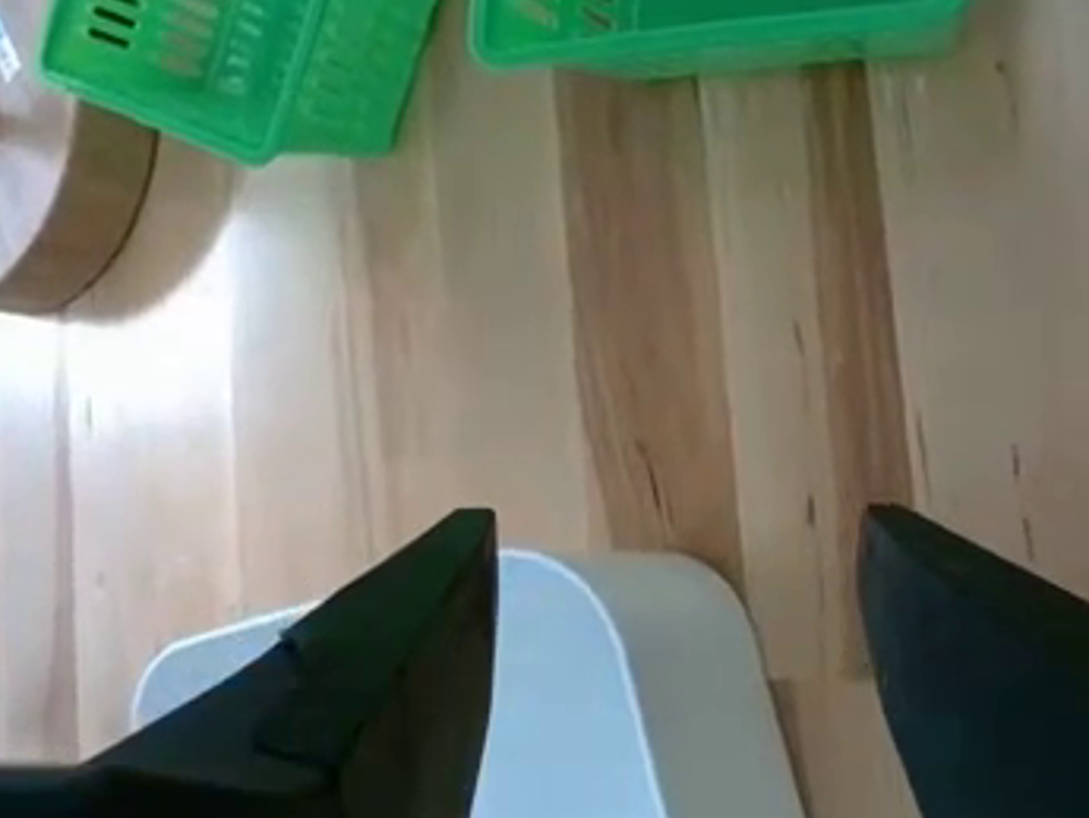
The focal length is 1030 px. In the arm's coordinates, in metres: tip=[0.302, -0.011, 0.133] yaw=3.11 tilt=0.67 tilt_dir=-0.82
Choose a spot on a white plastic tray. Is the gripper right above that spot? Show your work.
White plastic tray: pixel (642, 721)
Spot straight below the gripper: (954, 520)
Offset right in the image ≈ -0.045 m
Offset up in the image ≈ -0.035 m
Image right, in the arm's axes = (cos(yaw), sin(yaw)) = (cos(3.11), sin(3.11)) = (-1.000, 0.032)
Image up, in the arm's axes = (-sin(yaw), cos(yaw)) = (-0.032, -1.000)
Move = offset right × image right + offset up × image up = -0.045 × (-1.000, 0.032) + (-0.035) × (-0.032, -1.000) = (0.046, 0.034) m
Goal = tip + move = (0.302, -0.011) + (0.046, 0.034) = (0.348, 0.023) m
Distance to move = √(0.046² + 0.034²) = 0.057 m
Lined up (within 0.02 m)? 0.057 ≥ 0.02, so no
